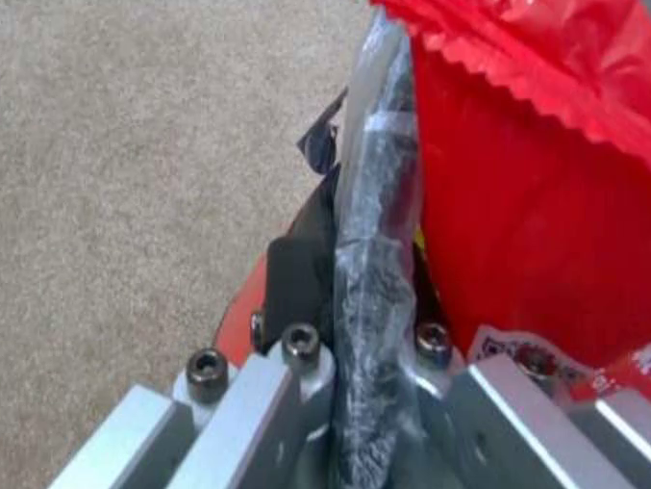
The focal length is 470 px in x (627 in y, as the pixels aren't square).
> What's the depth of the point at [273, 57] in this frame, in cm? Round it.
Maybe 55 centimeters.
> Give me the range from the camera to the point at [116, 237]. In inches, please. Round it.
It's roughly 16 inches from the lens.
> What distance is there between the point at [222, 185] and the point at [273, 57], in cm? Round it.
I'd say 16 centimeters.
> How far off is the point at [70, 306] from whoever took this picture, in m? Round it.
0.37 meters from the camera.
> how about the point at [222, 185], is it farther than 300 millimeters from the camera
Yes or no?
yes
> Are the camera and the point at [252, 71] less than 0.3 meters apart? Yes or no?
no
